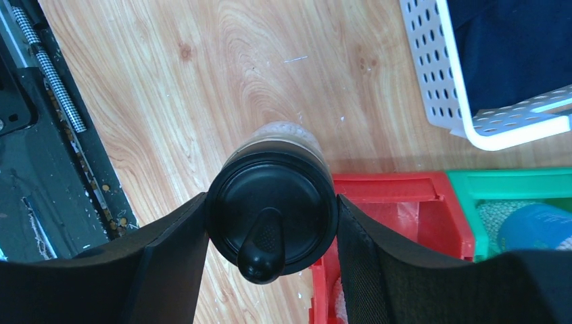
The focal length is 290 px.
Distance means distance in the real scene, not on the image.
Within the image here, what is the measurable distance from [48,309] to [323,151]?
252 mm

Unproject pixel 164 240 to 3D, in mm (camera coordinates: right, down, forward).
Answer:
(-37, 24, 87)

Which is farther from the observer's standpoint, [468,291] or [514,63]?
[514,63]

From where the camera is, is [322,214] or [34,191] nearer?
[322,214]

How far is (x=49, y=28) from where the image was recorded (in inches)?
11.47

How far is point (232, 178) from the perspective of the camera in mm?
128

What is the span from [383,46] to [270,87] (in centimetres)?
11.1

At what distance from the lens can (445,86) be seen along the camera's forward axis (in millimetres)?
216

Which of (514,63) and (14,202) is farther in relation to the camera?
(14,202)

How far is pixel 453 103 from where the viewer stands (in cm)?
21.2

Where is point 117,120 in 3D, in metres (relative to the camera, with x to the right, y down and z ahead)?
(-0.168, -0.042, 0.288)

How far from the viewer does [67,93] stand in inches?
11.92

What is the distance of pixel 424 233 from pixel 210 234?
223 millimetres

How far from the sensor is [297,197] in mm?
127

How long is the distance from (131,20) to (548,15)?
1.121 ft

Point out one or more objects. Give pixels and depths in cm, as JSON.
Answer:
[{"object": "green bin", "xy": [512, 178], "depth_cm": 25.1}, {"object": "red bin", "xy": [398, 185], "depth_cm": 25.2}]

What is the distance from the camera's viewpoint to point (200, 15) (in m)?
0.267

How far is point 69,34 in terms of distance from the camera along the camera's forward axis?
27.4 cm
